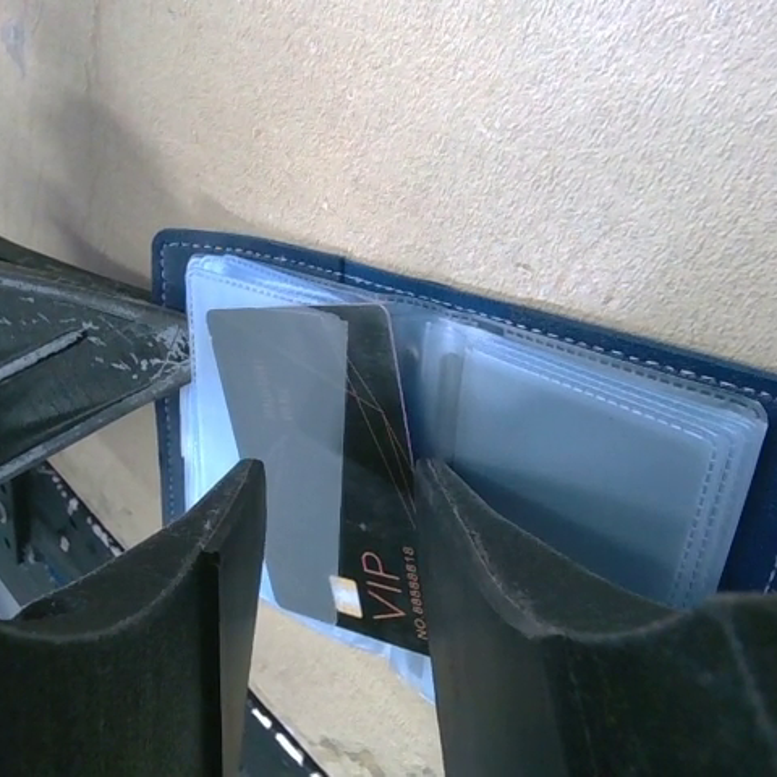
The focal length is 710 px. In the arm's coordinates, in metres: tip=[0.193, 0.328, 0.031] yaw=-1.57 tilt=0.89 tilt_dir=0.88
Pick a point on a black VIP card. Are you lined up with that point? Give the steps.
Black VIP card: pixel (301, 356)
Going straight down, the gripper lands at: (371, 456)
Error right in the image ~ -0.019 m
Error up in the image ~ 0.019 m
Image right, in the arm's axes = (cos(yaw), sin(yaw)) = (cos(-1.57), sin(-1.57)) = (0.001, -1.000)
Image up, in the arm's axes = (-sin(yaw), cos(yaw)) = (1.000, 0.001)
Move = error right * image right + error up * image up = -0.019 * (0.001, -1.000) + 0.019 * (1.000, 0.001) = (0.019, 0.019) m
Target = tip + move = (0.193, 0.328) + (0.019, 0.019) = (0.212, 0.347) m
Distance to move = sqrt(0.019**2 + 0.019**2) = 0.027 m
Lined up (within 0.02 m)? 0.027 >= 0.02, so no
